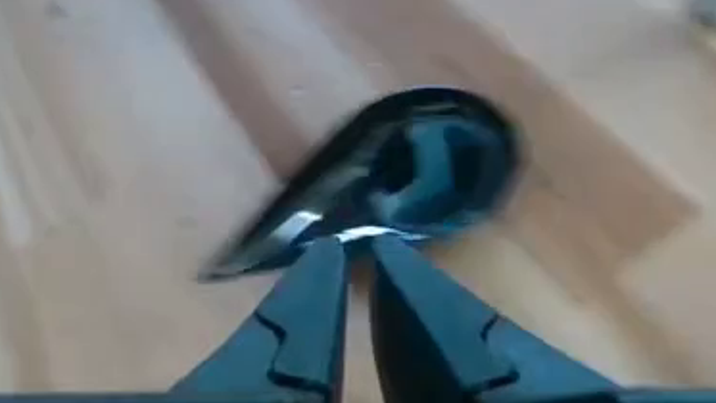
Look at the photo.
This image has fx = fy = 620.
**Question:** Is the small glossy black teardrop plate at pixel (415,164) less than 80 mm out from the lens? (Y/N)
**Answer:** N

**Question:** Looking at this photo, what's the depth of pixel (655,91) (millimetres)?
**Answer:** Its depth is about 190 mm.

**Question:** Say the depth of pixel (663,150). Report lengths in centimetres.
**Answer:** The depth is 18.2 cm.

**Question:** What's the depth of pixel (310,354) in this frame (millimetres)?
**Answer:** I'd estimate 66 mm.

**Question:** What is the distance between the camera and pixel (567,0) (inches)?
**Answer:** 8.3 in, roughly.

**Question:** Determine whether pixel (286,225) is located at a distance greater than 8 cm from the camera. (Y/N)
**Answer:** Y

